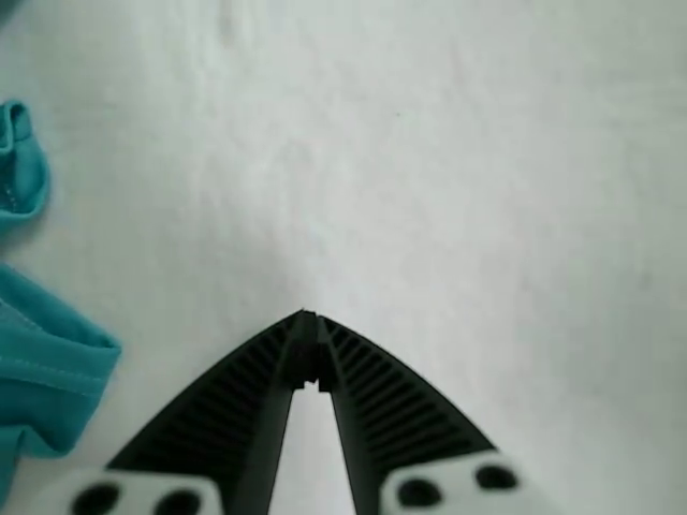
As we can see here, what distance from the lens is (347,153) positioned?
0.455 ft

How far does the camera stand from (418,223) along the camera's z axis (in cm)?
14.1

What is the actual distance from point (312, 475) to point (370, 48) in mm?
130

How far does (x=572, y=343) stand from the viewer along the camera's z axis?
14.5 cm

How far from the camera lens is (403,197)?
0.140 meters

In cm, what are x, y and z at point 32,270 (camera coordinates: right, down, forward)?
(-9.3, 0.6, 15.2)

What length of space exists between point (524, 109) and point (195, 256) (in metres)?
0.103

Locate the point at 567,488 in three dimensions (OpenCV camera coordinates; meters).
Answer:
(0.073, 0.074, 0.152)

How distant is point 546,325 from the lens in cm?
14.4

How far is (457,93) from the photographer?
0.135m

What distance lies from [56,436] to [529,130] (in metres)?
0.169

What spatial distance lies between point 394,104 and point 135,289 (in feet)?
0.311

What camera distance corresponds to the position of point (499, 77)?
0.134 m

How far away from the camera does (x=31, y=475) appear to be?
0.158 metres

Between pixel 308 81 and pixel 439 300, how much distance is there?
0.073 meters

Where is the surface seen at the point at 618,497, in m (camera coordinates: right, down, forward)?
(0.089, 0.076, 0.150)

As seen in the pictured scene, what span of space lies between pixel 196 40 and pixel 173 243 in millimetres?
58

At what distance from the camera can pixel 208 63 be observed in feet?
0.451
